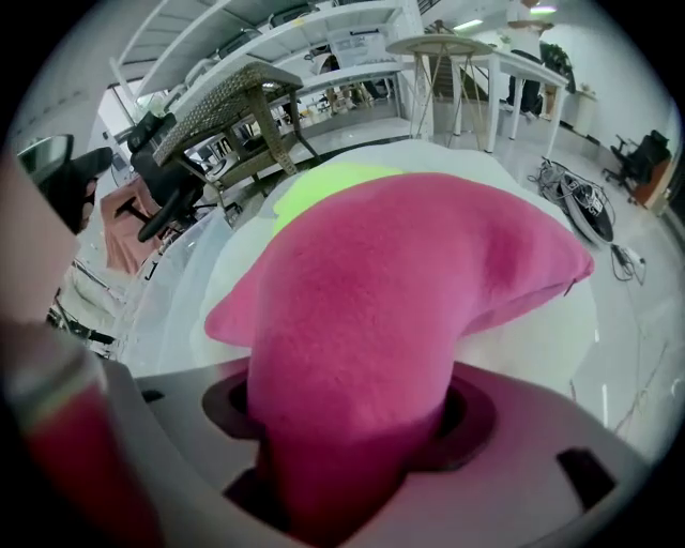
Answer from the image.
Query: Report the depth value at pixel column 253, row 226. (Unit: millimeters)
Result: About 475 mm
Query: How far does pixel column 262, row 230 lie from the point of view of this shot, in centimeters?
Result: About 45.3 cm
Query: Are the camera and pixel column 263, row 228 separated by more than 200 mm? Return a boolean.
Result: True
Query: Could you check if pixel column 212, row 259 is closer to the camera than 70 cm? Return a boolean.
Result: True
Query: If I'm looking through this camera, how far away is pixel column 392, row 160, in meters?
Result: About 0.463 m
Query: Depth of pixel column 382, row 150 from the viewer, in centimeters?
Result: About 50.7 cm
